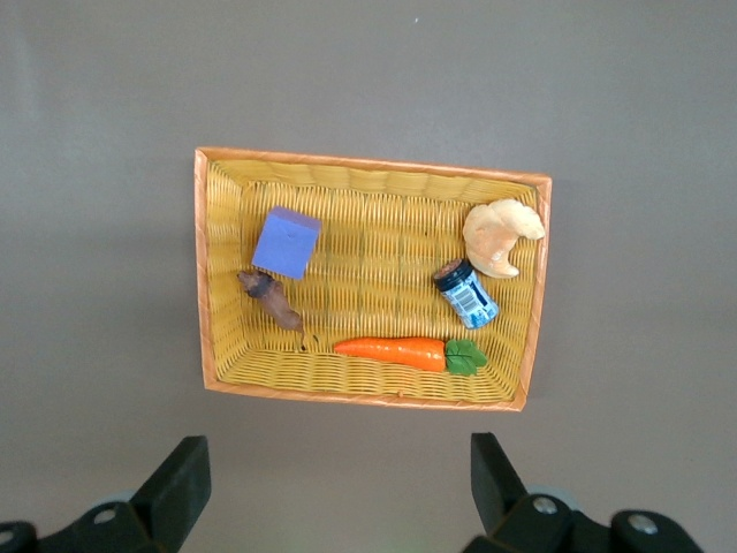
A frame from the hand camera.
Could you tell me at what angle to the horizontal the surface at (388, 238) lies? roughly 2 deg
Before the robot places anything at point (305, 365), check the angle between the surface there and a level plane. roughly 61 deg
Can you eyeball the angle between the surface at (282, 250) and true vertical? roughly 85 deg
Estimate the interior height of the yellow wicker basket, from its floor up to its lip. roughly 7.0 centimeters
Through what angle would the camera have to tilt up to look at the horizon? roughly 79 deg
